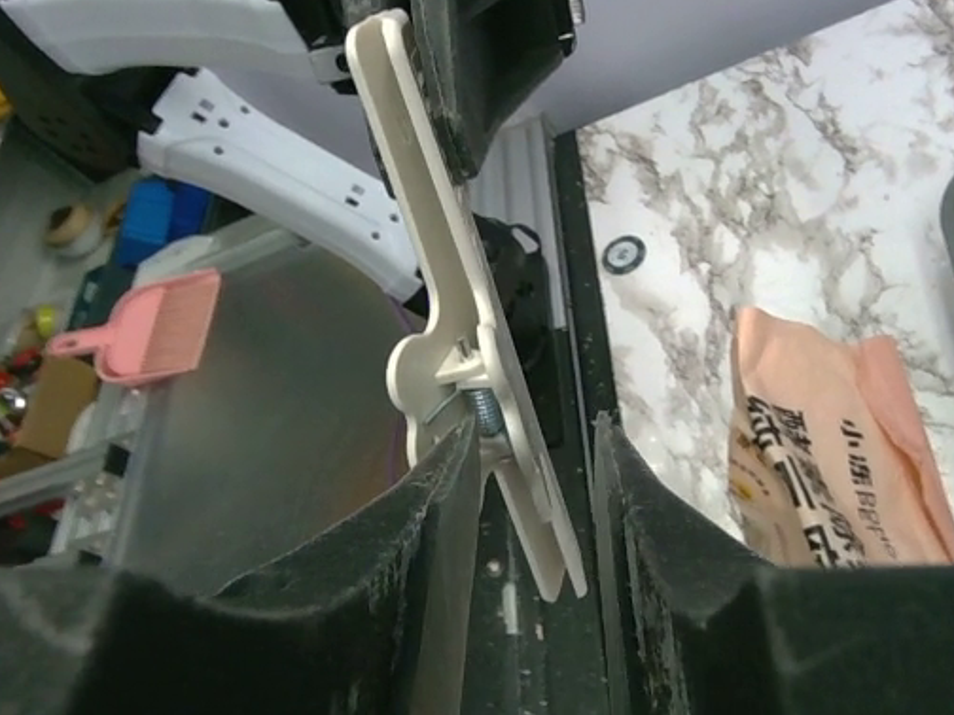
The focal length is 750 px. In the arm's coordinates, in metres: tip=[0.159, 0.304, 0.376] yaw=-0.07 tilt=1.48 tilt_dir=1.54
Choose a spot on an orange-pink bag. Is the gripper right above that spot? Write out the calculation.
Orange-pink bag: pixel (837, 488)
Where the gripper would land: (791, 703)
Error right in the picture ~ 0.052 m
Error up in the picture ~ 0.065 m
Picture right, in the arm's axes = (cos(yaw), sin(yaw)) = (cos(-0.07), sin(-0.07)) = (0.998, -0.070)
Picture up, in the arm's axes = (-sin(yaw), cos(yaw)) = (0.070, 0.998)
Move = error right * picture right + error up * picture up = 0.052 * (0.998, -0.070) + 0.065 * (0.070, 0.998) = (0.056, 0.061) m
New position = tip + move = (0.159, 0.304) + (0.056, 0.061) = (0.215, 0.365) m
Distance to move = sqrt(0.056**2 + 0.061**2) = 0.083 m
Lined up (within 0.02 m)? 0.083 >= 0.02, so no
